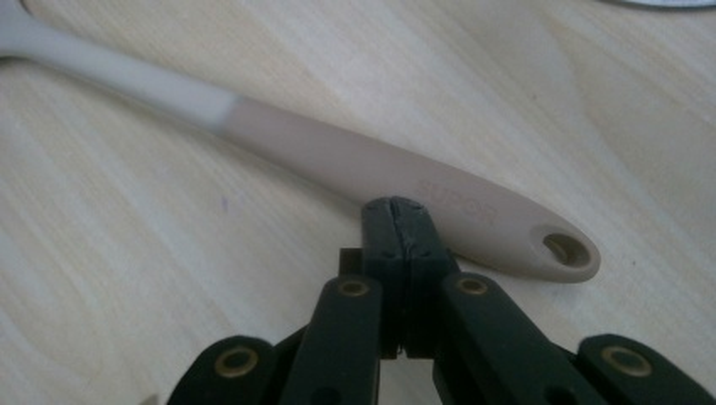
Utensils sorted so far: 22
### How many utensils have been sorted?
22 utensils

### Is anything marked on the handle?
Yes, it has faint lettering that appears to read SUPOR.

### quick check: the spot at pixel column 252, row 157 or the tan handle at pixel column 338, row 156 closer to cam?
I'd say the tan handle at pixel column 338, row 156.

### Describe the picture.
A closed black gripper is in front of a utensil with a beige handle and a paler shaft, lying on a light wood-grain surface.

### how much deeper in the frame is the spot at pixel column 612, row 280 than the spot at pixel column 554, row 365
(in cm)
By about 6.7 centimeters.

### How far from the camera would you say the spot at pixel column 482, row 260 is? (in cm)
Maybe 9.8 centimeters.

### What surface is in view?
It is a light surface with a wood-grain look.

